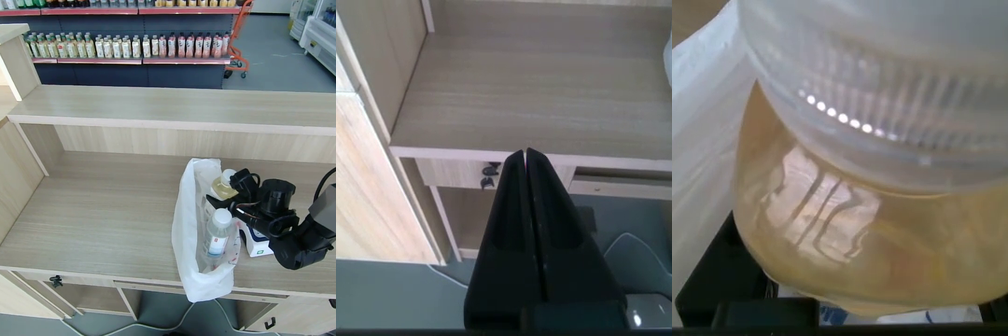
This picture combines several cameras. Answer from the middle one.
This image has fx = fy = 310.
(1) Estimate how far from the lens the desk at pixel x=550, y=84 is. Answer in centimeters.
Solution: The camera is 59.4 centimetres from the desk at pixel x=550, y=84.
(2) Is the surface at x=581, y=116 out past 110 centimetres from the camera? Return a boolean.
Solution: False
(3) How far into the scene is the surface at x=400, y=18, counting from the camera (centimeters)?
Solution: I'd say 53.1 centimetres.
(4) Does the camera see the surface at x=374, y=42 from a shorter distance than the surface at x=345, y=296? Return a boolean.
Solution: True
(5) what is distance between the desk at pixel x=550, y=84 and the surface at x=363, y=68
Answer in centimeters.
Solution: roughly 33.2 centimetres
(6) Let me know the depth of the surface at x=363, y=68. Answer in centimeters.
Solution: Maybe 40.6 centimetres.
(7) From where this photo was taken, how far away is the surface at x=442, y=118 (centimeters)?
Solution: The camera is 53.6 centimetres from the surface at x=442, y=118.
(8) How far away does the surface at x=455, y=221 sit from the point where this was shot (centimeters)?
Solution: The depth is 92.8 centimetres.
